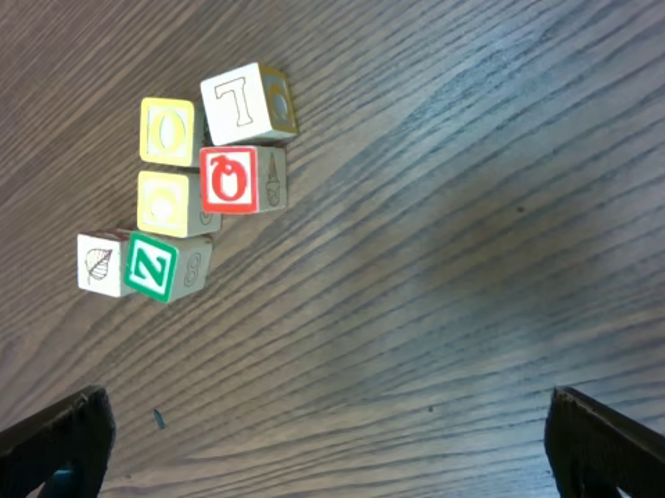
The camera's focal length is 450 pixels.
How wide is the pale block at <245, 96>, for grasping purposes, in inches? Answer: 1.6
